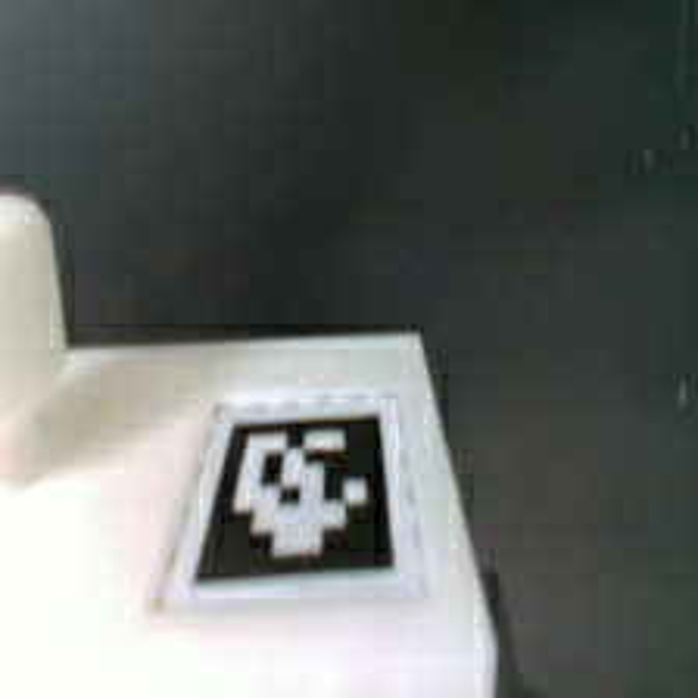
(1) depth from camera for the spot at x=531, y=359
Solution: 136 mm
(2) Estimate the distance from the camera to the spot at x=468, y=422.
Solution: 138 mm
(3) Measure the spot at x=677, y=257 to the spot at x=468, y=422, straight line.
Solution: 61 mm
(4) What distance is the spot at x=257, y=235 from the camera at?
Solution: 127 mm
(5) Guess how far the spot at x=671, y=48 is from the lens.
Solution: 124 mm
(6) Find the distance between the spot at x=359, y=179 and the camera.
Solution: 126 mm
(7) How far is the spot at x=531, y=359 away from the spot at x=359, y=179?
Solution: 55 mm
